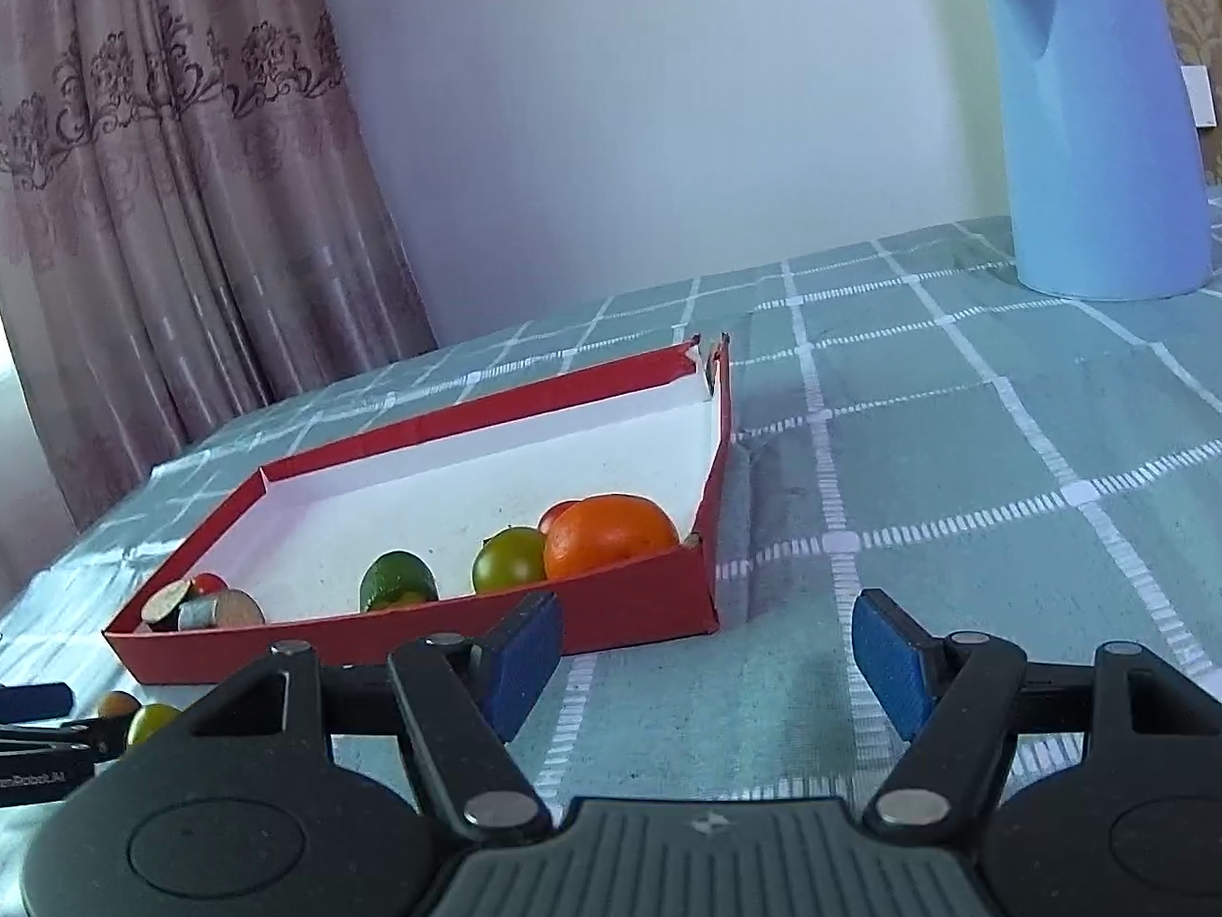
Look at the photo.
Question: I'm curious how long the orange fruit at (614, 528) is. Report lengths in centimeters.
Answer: Estimated 4.1 cm.

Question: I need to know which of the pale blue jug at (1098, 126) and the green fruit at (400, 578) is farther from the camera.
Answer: I'd go with the pale blue jug.

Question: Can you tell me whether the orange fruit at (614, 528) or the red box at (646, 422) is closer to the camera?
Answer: Looks like the orange fruit.

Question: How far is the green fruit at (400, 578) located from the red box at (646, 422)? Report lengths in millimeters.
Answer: Around 168 mm, point to point.

